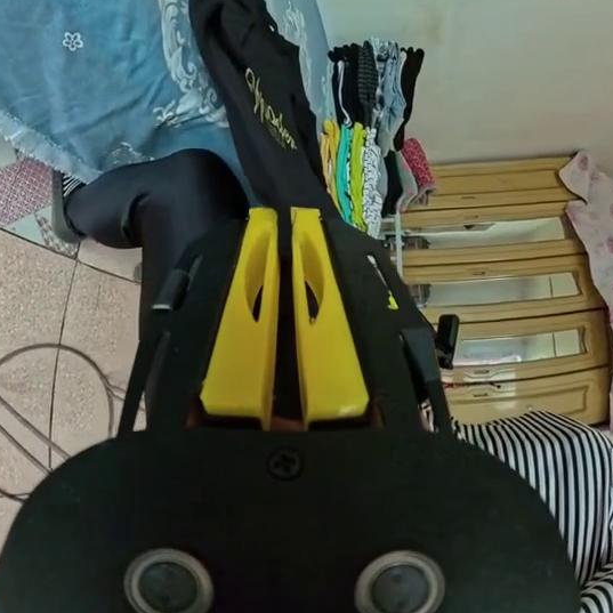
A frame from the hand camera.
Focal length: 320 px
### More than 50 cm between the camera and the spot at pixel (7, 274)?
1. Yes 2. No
1. Yes

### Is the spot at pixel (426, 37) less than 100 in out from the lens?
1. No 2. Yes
2. Yes

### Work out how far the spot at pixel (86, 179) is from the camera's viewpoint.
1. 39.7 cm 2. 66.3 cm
2. 66.3 cm

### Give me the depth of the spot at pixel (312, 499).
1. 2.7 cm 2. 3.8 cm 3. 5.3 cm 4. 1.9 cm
3. 5.3 cm

